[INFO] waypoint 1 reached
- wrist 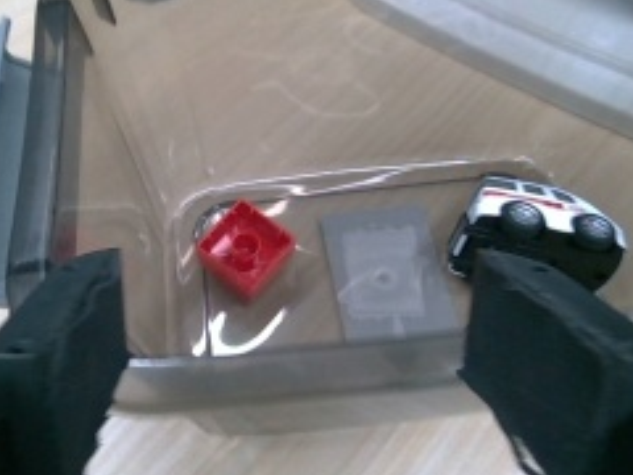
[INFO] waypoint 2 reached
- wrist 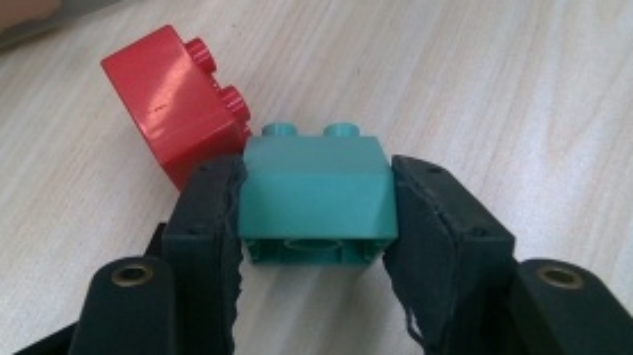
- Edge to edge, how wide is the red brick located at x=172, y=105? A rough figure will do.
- 2 cm.
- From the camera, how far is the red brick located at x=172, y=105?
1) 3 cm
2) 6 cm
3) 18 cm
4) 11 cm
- 4
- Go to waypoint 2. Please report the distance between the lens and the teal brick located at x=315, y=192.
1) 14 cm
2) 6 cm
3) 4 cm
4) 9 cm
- 4
